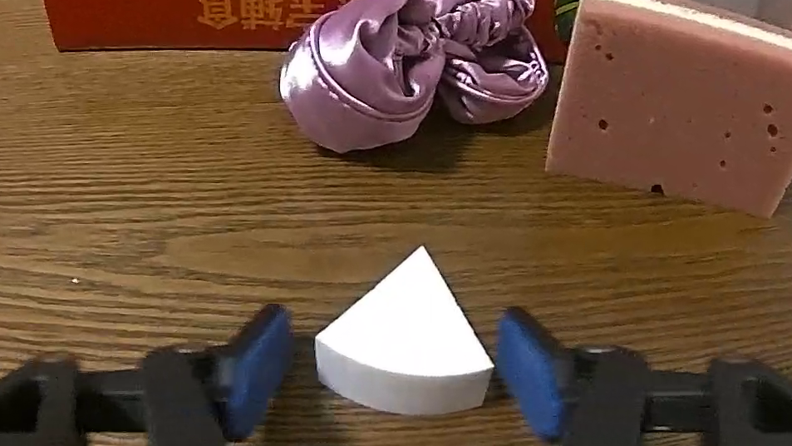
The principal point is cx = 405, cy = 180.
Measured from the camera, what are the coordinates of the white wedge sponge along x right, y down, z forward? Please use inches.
(0.1, 1.7, 5.7)
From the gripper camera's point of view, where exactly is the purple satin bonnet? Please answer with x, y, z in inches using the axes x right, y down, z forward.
(0.2, -1.6, 8.9)
